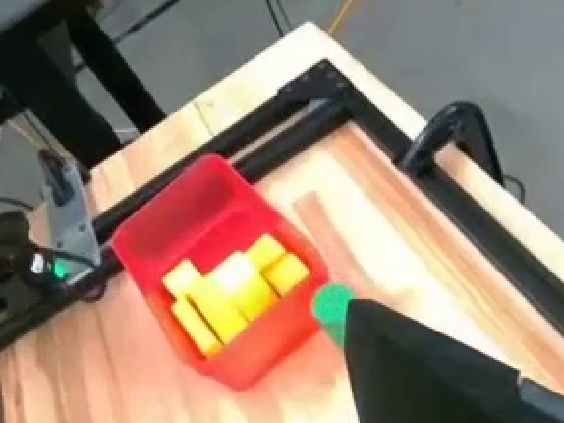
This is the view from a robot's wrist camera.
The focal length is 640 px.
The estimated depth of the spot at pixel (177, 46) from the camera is 249.9 centimetres.
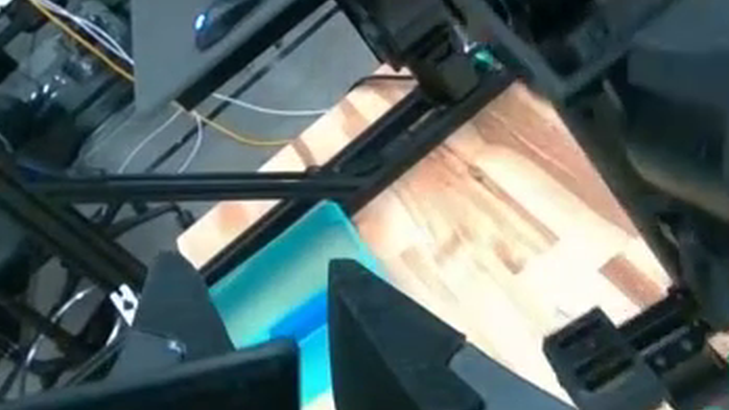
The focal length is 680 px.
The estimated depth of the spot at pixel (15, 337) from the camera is 269.7 centimetres.
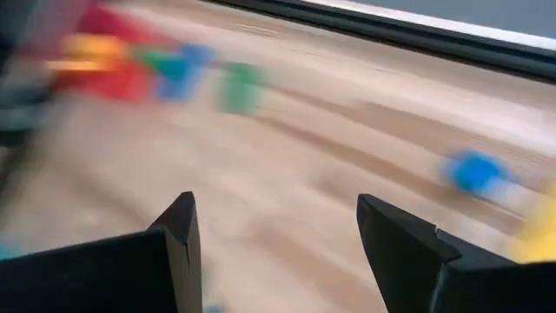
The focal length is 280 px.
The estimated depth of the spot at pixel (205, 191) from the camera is 35.6 centimetres.
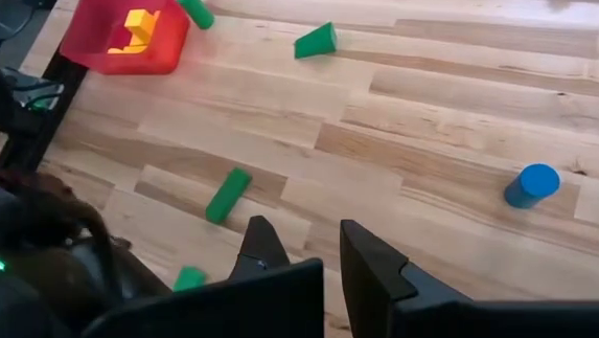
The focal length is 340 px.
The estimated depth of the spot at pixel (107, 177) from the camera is 53.9 centimetres.
